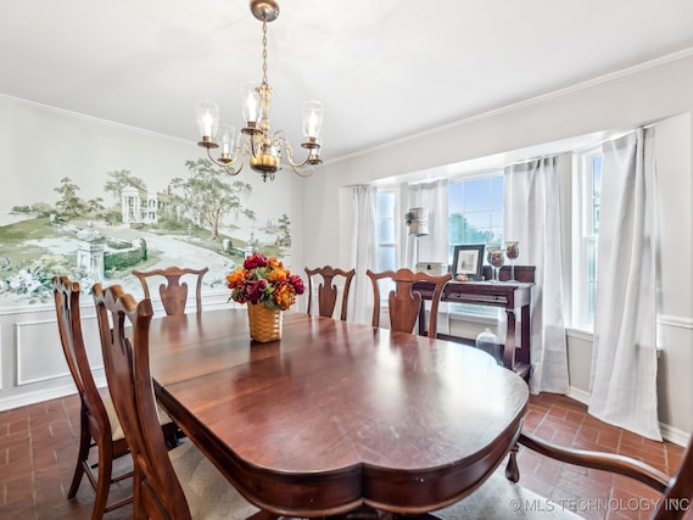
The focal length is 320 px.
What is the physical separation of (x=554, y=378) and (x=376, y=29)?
309 centimetres

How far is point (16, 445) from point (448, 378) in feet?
9.34

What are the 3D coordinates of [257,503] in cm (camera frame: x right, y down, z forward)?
(-20, 54, 72)

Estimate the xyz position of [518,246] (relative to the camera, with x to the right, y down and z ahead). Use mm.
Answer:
(1633, -129, 3122)

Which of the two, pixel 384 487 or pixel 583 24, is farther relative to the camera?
pixel 583 24

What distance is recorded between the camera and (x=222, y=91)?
2.52m

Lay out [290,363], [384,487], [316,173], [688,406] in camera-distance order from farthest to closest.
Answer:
[316,173] → [688,406] → [290,363] → [384,487]

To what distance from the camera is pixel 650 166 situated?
7.62ft

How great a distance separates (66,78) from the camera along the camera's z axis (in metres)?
2.33

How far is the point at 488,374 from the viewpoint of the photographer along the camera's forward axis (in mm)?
1242

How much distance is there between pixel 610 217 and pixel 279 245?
11.7 ft

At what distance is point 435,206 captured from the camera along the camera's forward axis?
3781 millimetres

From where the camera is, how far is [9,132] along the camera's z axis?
262cm

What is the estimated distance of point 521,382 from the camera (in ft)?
3.83

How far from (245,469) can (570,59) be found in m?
2.85

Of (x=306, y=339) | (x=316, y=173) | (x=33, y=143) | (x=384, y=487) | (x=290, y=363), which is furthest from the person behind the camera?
(x=316, y=173)

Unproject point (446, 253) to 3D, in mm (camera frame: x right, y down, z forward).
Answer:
(1128, -71, 3697)

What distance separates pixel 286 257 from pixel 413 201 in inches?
75.5

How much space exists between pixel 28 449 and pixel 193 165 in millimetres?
2823

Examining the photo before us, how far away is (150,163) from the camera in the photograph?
3.35 m

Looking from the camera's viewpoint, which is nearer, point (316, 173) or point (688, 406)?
point (688, 406)

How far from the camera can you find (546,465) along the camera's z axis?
1.95m

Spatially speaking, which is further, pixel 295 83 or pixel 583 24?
pixel 295 83
